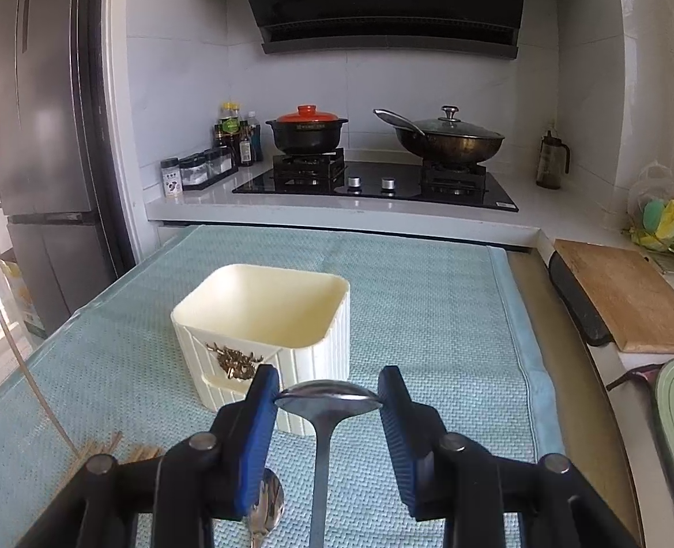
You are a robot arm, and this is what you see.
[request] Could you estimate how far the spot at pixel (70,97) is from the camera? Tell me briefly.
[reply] 28.3 inches from the camera.
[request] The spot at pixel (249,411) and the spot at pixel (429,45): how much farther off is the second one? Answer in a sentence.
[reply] My estimate is 34.3 inches.
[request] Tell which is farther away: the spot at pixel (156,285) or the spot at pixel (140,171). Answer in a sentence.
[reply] The spot at pixel (140,171) is the farther one.
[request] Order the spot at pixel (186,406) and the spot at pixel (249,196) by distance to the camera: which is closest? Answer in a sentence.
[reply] That's the spot at pixel (186,406).
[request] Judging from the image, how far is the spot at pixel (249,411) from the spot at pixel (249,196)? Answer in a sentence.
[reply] They're about 33.6 inches apart.
